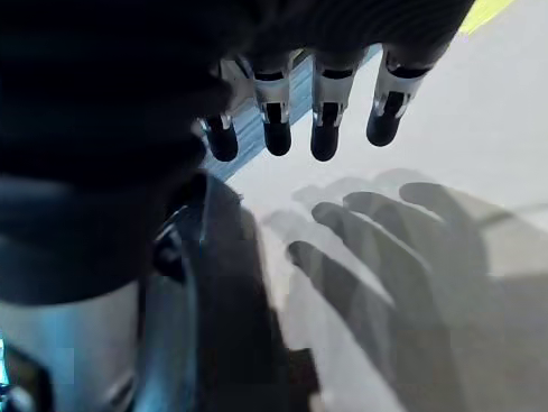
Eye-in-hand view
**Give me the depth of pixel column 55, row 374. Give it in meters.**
0.074m

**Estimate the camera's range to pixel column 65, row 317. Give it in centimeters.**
6.4cm

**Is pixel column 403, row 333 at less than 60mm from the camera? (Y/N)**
N

